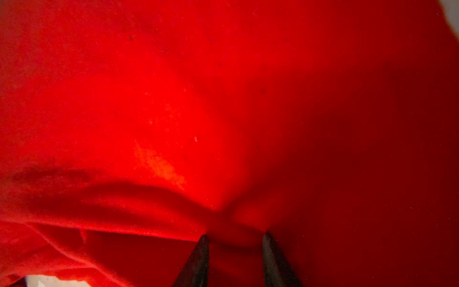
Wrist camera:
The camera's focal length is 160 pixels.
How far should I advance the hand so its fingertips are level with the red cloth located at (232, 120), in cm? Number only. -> 1.8
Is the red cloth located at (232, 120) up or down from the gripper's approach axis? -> up
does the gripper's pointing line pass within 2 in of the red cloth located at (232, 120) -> No.
